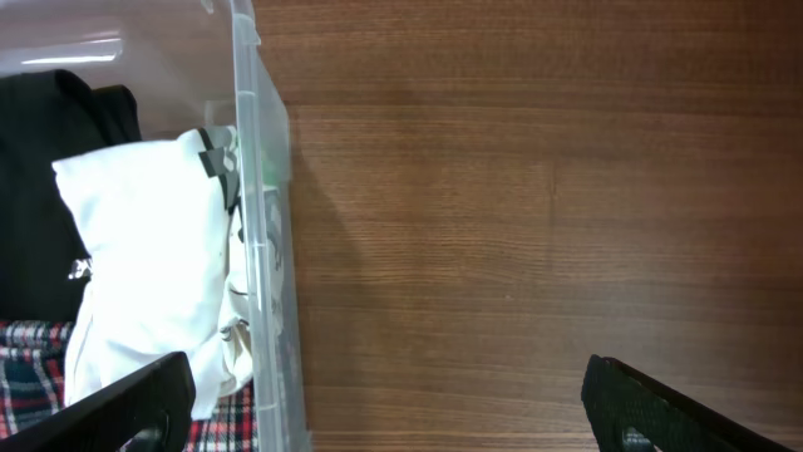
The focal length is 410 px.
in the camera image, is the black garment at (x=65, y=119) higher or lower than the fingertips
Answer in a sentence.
In the camera image, the black garment at (x=65, y=119) appears higher than the fingertips.
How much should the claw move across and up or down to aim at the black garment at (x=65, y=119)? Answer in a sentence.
I'd say 22.3 cm left and 2.3 cm up.
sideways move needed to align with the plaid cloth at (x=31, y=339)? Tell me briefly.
Should be 23.9 cm left.
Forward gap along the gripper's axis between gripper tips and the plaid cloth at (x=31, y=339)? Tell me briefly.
The plaid cloth at (x=31, y=339): 13.4 cm.
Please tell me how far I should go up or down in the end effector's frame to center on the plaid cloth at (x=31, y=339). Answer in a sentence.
Shift 10.6 cm down.
